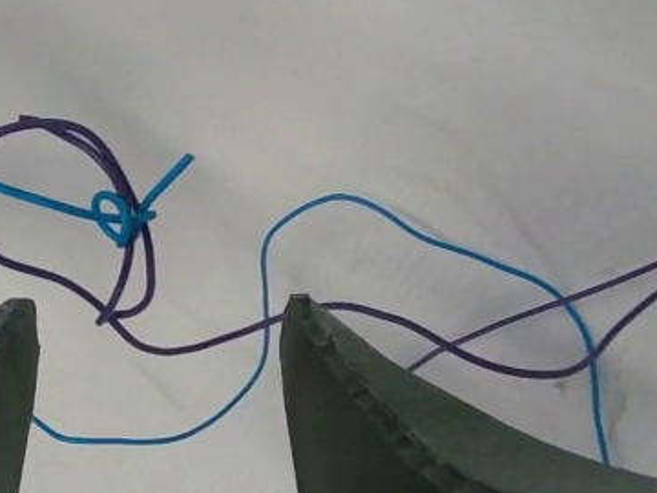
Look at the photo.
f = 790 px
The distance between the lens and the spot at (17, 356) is 0.12 m.
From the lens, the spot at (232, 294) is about 0.31 m away.
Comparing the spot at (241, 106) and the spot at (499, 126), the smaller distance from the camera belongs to the spot at (499, 126).
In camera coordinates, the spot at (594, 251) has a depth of 0.26 m.
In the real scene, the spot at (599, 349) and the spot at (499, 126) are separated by 0.08 m, point to point.
